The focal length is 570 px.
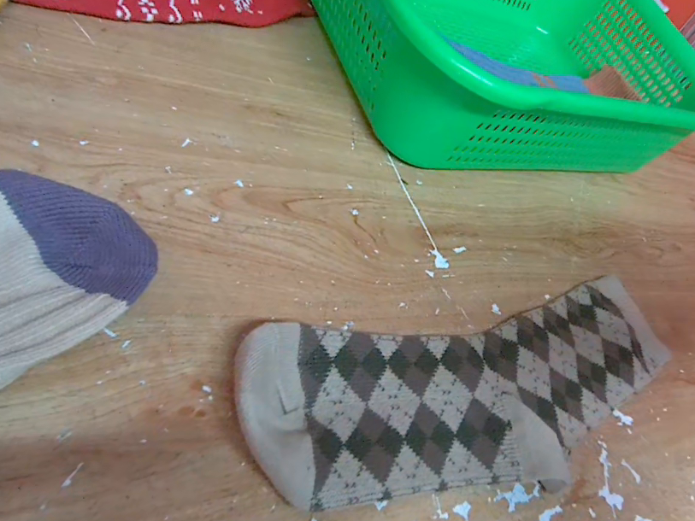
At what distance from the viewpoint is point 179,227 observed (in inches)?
11.14

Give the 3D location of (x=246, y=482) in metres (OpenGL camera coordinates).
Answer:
(-0.036, -0.079, -0.227)

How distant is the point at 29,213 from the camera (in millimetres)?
243

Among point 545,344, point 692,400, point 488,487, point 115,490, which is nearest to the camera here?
point 115,490

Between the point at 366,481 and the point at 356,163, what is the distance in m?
0.19

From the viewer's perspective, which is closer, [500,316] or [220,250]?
[220,250]

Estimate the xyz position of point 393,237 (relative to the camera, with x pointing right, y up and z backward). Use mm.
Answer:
(30, 13, -335)

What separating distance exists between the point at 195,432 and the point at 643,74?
0.51 m

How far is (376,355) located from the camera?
27.7cm

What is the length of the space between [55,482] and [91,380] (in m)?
0.04

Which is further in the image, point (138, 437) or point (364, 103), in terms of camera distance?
point (364, 103)

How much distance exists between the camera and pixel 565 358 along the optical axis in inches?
12.91

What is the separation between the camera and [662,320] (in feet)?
1.30

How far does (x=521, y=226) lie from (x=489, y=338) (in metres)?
0.11

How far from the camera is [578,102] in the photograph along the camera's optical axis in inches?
12.52

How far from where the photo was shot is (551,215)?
0.42 m

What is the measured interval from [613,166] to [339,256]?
0.29 m

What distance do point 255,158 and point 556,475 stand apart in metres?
0.22

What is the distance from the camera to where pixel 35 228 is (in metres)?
0.24

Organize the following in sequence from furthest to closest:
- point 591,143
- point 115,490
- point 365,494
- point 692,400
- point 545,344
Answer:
point 591,143, point 692,400, point 545,344, point 365,494, point 115,490

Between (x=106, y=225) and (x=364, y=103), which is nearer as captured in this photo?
(x=106, y=225)

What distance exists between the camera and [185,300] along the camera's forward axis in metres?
0.26

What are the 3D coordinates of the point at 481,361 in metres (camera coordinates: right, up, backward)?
(0.074, -0.051, -0.302)
